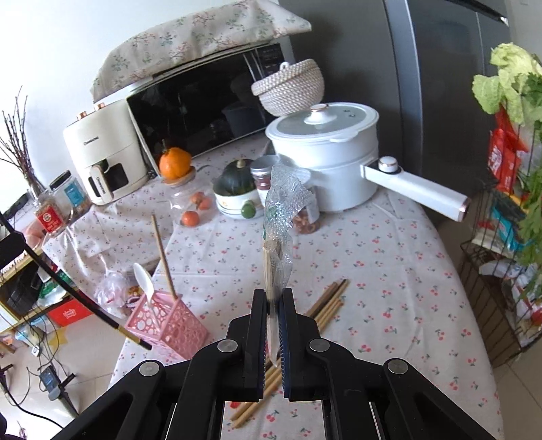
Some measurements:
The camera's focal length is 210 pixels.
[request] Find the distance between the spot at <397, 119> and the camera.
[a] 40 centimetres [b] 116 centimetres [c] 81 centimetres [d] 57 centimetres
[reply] [d] 57 centimetres
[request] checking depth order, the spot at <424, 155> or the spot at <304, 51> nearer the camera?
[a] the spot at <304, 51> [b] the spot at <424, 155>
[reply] [b] the spot at <424, 155>
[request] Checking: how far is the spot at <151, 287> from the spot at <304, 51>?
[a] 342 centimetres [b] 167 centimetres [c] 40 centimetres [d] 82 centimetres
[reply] [d] 82 centimetres
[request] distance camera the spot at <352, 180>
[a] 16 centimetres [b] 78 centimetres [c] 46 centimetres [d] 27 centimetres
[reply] [c] 46 centimetres
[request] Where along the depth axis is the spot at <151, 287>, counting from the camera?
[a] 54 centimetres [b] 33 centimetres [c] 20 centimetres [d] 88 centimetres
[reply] [b] 33 centimetres
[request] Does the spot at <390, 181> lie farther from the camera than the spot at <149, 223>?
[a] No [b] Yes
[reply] [a] No
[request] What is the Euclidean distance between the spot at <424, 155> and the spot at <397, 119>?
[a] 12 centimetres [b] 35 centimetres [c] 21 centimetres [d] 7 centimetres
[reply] [a] 12 centimetres
